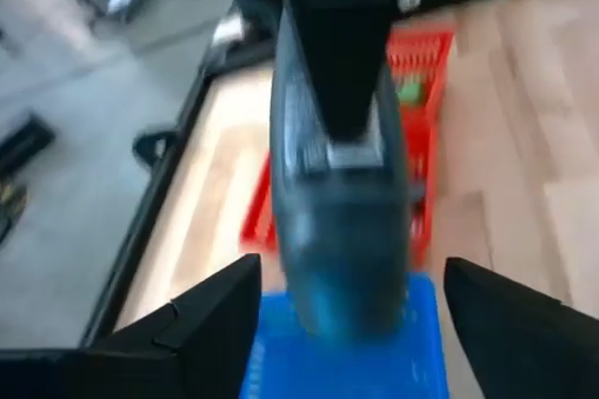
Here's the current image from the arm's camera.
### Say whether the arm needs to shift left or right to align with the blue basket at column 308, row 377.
Left

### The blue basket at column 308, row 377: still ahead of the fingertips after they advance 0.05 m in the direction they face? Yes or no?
Yes

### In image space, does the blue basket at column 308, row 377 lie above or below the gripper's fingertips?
Below

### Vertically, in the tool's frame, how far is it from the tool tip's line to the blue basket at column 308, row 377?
0.150 m down

